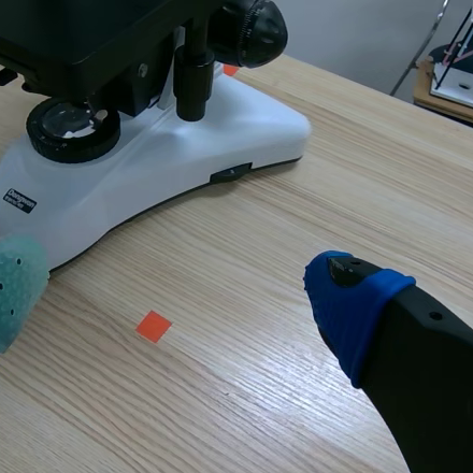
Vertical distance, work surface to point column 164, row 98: 81mm
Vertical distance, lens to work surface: 287mm
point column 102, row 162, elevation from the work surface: 74mm
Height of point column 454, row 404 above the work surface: 214mm
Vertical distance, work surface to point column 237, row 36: 135mm
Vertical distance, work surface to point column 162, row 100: 78mm
